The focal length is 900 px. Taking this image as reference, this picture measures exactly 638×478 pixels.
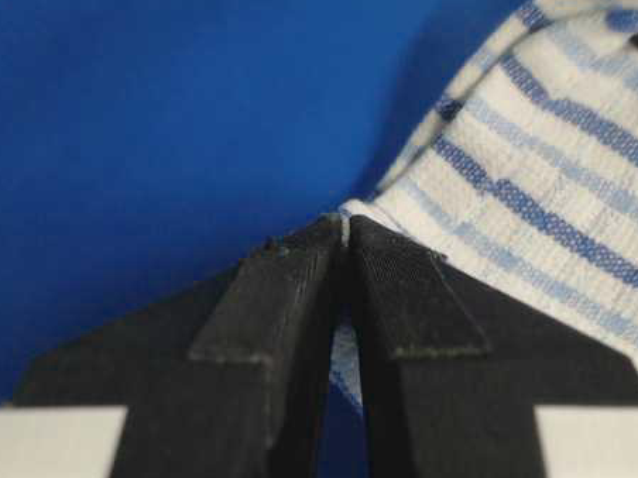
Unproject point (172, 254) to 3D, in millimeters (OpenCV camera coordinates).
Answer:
(-32, 3, 197)

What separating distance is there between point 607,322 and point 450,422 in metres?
0.121

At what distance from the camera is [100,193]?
0.202 m

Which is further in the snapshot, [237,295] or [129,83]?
[129,83]

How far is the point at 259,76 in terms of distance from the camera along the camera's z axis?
0.215 metres

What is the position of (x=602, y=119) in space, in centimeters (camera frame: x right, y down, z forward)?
(6.6, -2.8, 20.9)

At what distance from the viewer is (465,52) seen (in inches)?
8.62

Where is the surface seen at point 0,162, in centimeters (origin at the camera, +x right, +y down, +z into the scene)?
(-7.2, -1.7, 20.5)

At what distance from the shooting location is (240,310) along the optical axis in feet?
0.351

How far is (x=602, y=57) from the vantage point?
21.3cm

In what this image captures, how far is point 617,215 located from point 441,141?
0.042 meters

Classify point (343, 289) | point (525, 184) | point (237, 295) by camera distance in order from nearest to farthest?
1. point (237, 295)
2. point (343, 289)
3. point (525, 184)

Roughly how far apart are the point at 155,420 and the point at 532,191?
0.141 metres

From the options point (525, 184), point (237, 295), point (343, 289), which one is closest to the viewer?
point (237, 295)

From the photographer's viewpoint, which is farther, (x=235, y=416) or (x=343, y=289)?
(x=343, y=289)

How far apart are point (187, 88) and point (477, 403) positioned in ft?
0.492

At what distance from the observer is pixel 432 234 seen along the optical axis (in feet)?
0.642

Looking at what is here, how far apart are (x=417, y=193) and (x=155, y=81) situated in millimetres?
69

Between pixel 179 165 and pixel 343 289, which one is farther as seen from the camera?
pixel 179 165

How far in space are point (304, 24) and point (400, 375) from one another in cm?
15.1

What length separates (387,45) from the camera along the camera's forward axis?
0.718 ft

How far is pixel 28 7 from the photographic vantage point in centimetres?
22.2

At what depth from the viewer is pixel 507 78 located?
0.680 ft
